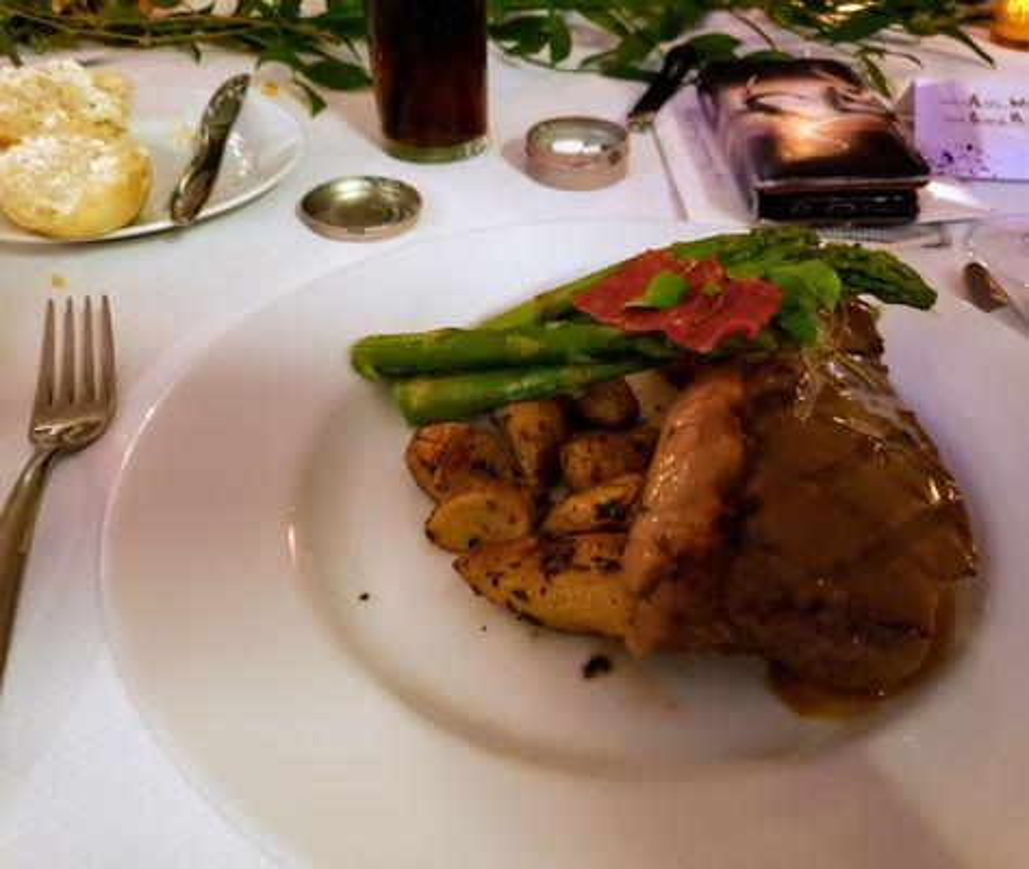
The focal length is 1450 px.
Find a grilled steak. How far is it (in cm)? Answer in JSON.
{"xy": [799, 518], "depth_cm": 43.1}
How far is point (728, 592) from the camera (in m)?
0.43
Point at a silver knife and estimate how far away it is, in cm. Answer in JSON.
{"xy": [209, 150], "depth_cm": 65.6}
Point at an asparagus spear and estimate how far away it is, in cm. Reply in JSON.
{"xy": [678, 248], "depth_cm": 54.0}
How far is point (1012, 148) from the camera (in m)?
0.66
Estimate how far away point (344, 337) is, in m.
0.53
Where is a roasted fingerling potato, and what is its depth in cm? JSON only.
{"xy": [554, 581], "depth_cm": 45.0}
